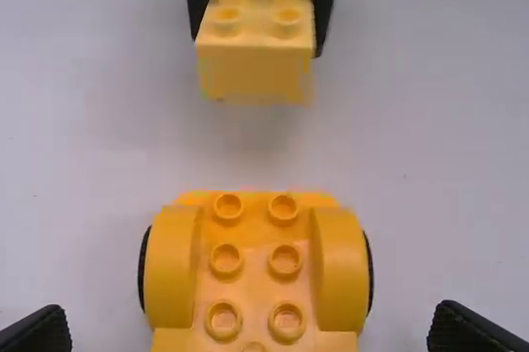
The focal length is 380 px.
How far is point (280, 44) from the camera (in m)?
0.099
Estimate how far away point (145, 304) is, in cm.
9.4
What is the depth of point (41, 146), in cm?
15.4
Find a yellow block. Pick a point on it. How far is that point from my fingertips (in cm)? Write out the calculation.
Where the fingertips would meet: pixel (250, 324), depth ~ 9.5 cm
Yellow block: pixel (254, 45), depth ~ 9.9 cm
Forward = object depth - fingertip depth = 9.9 - 9.5 = 0.4 cm
Right of the fingertips ~ 0.1 cm
Down from the fingertips ~ -7.1 cm
Total distance = sqrt(forward**2 + right**2 + down**2) = sqrt(0.4**2 + 0.1**2 + (-7.1)**2) = 7.1 cm
